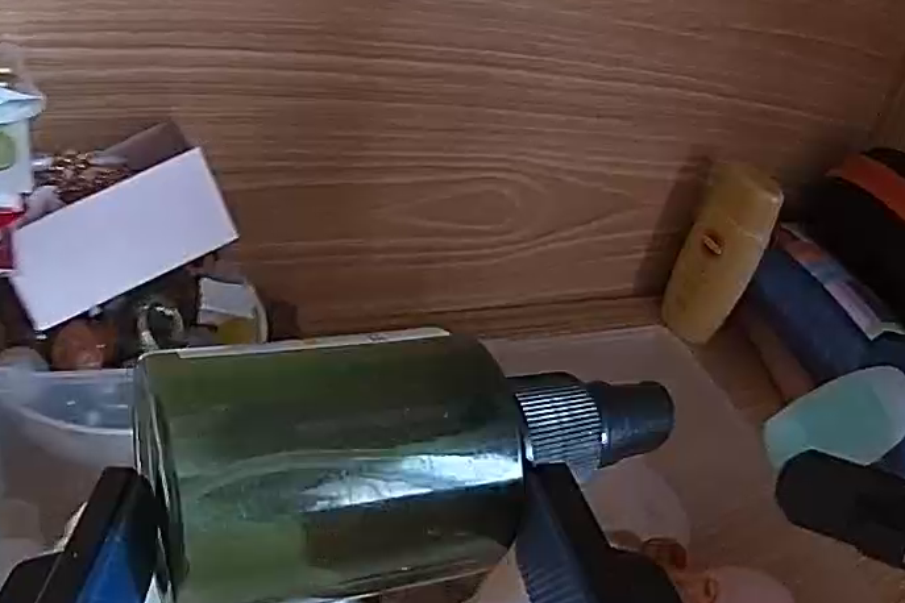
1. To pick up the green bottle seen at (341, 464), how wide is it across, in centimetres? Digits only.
3.7
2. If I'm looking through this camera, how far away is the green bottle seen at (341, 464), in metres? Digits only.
0.104
